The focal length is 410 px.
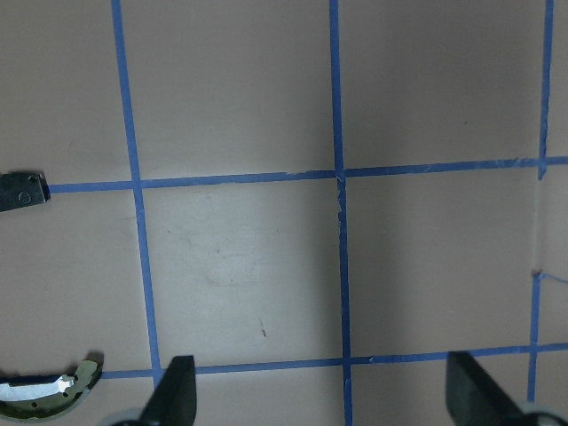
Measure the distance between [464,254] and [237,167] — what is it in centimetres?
29.8

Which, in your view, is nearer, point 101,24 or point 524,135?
point 101,24

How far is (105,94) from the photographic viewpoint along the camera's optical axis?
466 millimetres

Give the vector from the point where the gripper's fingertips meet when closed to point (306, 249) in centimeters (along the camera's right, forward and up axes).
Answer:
(1.1, 34.2, 1.2)

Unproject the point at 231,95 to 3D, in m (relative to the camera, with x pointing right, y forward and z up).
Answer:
(-0.065, 0.470, 0.134)

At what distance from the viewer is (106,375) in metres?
0.523

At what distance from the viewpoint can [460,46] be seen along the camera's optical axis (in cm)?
46.8

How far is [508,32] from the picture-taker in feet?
1.531

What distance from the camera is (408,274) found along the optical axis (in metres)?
0.510

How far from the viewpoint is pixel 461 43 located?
46.7cm

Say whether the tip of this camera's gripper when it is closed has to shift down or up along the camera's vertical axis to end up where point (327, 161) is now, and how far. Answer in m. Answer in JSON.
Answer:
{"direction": "up", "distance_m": 0.119}

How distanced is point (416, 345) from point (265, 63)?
0.394m

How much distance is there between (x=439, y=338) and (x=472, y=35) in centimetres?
36.9

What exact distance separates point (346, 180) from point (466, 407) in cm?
37.4

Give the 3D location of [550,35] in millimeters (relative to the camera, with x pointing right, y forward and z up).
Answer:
(301, 468, 203)

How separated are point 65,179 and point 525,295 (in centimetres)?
58.2

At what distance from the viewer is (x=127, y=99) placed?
468 millimetres

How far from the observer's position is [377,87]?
47.3 cm

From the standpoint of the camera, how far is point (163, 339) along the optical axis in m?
0.517

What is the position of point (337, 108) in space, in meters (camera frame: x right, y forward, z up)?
(0.058, 0.476, 0.120)

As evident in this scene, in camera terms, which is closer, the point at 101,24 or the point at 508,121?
the point at 101,24

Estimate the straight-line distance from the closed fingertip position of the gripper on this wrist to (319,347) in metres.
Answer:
0.381

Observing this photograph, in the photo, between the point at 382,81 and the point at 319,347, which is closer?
the point at 382,81

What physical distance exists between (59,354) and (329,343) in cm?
34.2

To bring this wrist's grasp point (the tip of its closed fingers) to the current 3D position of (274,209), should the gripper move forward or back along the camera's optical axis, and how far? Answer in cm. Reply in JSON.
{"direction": "forward", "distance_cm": 33.3}
